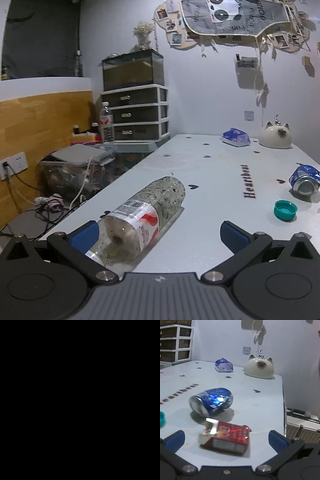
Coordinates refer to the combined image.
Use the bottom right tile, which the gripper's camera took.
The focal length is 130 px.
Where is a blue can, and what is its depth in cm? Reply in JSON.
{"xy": [212, 401], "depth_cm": 28.8}
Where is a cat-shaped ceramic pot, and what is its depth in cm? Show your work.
Pixel: (259, 368)
Edges: (245, 364), (274, 370)
Size in pixels = √((274 − 245)² + (370 − 364)²) = 30 px
Real size ≈ 16.8 cm
Distance from the camera = focal length × real size / size in pixels = 130 × 16.8 / 30 = 72.8 cm
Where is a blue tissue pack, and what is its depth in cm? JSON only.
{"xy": [224, 366], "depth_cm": 71.9}
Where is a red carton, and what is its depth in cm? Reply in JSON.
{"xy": [226, 438], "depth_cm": 21.6}
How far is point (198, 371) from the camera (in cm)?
70.5
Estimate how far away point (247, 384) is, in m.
0.57
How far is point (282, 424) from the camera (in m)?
0.31
